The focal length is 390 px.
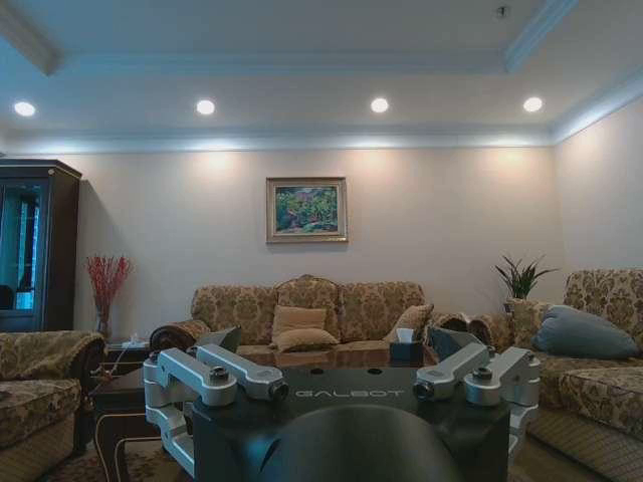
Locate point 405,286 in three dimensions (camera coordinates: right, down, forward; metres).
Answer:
(0.806, 0.394, 3.575)

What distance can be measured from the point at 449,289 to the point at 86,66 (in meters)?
3.64

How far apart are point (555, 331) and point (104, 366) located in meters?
2.94

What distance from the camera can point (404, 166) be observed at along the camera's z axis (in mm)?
4059

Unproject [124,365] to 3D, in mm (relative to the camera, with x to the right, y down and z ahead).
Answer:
(-1388, 882, 2828)

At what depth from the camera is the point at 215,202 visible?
12.811 ft

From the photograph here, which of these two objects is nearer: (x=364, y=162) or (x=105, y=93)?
(x=105, y=93)

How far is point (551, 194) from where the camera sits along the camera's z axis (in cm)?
408.2

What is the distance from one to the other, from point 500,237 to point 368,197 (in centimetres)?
141.0

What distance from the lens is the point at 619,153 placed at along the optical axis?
332.2 cm

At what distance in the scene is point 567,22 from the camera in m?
2.60

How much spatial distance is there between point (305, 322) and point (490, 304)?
6.197ft

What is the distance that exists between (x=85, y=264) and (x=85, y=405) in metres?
1.95

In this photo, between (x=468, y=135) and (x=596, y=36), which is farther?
(x=468, y=135)

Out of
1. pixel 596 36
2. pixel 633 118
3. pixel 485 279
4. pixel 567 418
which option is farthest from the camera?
pixel 485 279

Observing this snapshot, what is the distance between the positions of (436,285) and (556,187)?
5.518 ft

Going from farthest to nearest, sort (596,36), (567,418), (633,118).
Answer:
(633,118) > (596,36) > (567,418)

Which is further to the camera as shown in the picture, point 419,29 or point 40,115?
point 40,115

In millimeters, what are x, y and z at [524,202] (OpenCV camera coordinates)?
(2159, -424, 4055)

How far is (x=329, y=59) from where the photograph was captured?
9.879 feet

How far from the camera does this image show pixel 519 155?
4.14m

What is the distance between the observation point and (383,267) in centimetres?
388.7

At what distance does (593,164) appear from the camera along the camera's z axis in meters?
3.62
